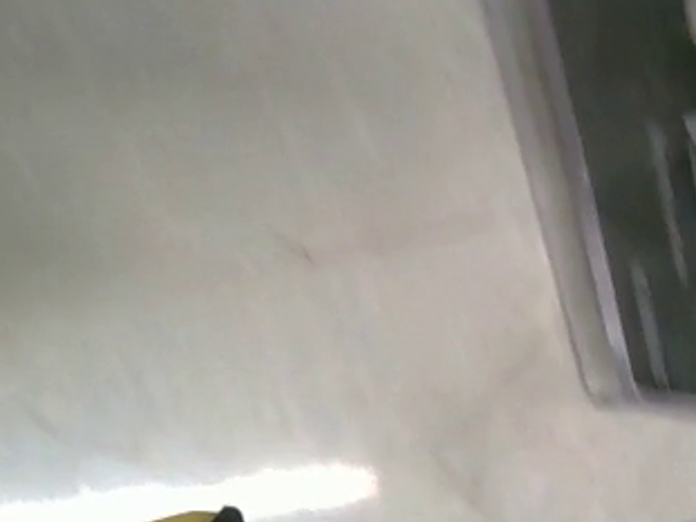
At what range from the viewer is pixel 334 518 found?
15.7cm

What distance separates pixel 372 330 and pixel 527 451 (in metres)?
0.05

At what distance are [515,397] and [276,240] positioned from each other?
2.36 inches

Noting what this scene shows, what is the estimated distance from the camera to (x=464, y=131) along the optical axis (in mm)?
148

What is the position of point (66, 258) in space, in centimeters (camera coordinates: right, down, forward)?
(-3.8, 0.0, 12.7)

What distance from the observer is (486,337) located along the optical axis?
0.16 m

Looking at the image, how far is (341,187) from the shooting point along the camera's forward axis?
14.2 centimetres

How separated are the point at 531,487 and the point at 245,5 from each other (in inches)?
4.27

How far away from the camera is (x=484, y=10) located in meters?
0.14

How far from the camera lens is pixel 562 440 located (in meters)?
0.18

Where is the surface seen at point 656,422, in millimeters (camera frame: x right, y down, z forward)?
(68, 36, 189)

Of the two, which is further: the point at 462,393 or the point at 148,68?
the point at 462,393

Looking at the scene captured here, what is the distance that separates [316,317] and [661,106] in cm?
6.6

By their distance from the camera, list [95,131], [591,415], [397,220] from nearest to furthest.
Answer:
[95,131]
[397,220]
[591,415]

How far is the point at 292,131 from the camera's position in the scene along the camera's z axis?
13.6 cm

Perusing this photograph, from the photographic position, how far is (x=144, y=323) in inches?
5.26

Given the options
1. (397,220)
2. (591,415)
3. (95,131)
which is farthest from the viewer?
(591,415)

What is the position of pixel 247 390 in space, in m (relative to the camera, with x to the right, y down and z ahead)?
(-0.015, 0.020, 0.144)

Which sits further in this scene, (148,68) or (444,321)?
(444,321)

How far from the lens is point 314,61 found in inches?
5.29

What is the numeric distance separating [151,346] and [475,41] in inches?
2.79

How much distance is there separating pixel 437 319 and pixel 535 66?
0.05m

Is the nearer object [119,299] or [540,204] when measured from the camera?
[119,299]
